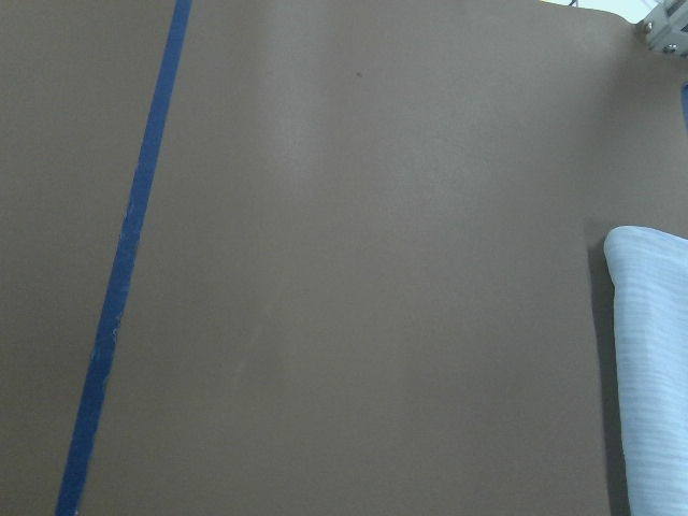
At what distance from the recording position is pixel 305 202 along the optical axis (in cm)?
29.7

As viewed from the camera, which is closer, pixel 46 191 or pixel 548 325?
pixel 46 191

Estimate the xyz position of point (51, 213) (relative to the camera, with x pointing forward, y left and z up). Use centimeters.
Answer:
(26.0, 15.3, 2.5)

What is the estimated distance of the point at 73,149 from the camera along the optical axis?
27.5cm

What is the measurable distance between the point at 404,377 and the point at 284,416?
0.223 ft

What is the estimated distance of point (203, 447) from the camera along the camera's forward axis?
9.38 inches

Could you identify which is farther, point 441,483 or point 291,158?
point 291,158

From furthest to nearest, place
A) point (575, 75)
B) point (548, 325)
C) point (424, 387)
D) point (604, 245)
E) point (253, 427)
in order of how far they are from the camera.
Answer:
point (575, 75) → point (604, 245) → point (548, 325) → point (424, 387) → point (253, 427)

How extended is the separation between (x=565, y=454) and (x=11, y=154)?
1.128 ft

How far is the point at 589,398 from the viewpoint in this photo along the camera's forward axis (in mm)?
294

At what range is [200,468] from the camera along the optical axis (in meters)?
0.235

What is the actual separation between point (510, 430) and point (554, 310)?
8.1cm

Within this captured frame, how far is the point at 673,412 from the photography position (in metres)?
0.297

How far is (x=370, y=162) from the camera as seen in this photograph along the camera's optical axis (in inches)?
12.49

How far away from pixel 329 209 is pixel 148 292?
0.365 feet

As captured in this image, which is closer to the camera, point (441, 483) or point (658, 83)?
point (441, 483)

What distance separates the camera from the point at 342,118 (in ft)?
1.065

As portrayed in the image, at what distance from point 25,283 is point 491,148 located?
0.290m

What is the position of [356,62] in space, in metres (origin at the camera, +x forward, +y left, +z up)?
(0.343, -0.008, 0.136)

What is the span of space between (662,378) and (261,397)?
24.0cm

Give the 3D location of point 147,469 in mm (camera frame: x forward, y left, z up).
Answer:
(230, 91, -96)

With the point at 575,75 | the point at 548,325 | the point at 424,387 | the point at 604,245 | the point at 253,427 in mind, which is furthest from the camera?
the point at 575,75

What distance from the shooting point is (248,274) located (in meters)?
0.273
